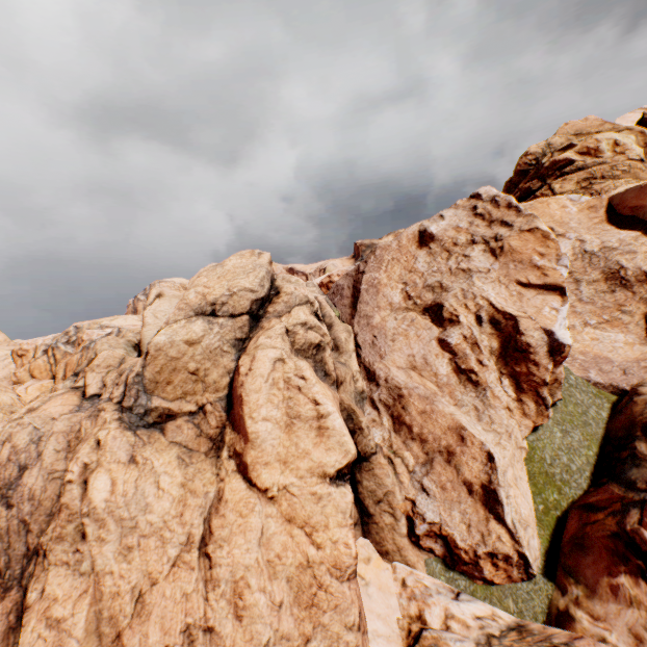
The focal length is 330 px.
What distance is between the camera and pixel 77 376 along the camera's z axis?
451 inches

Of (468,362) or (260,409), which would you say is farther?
(468,362)

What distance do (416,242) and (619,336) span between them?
5397mm

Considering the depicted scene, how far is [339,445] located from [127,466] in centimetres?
418

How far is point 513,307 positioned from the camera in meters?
7.34

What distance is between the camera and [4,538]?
246 inches

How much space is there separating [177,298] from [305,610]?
9.50 metres

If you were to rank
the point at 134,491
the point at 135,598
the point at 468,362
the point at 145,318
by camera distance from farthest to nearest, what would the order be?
1. the point at 145,318
2. the point at 468,362
3. the point at 134,491
4. the point at 135,598

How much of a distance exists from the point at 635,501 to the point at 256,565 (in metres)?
5.67

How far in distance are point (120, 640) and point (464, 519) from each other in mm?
5825

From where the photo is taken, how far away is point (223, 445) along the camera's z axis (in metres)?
6.69

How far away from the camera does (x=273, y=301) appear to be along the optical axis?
25.7 feet

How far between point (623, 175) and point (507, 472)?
12.5 metres

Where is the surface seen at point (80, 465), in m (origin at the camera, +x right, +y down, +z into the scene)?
(-4.57, 2.67, 6.25)

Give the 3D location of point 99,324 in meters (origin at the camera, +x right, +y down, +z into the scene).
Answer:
(-41.85, 0.12, 61.81)

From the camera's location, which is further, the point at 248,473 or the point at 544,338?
the point at 544,338

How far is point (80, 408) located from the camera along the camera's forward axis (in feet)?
25.8

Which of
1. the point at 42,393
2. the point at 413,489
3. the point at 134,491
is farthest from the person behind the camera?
the point at 42,393

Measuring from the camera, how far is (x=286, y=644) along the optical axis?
4577mm

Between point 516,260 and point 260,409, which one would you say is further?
point 516,260

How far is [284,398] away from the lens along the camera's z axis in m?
6.13

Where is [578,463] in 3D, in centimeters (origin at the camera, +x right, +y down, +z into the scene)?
(488, 268, 642)

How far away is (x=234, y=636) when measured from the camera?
469cm
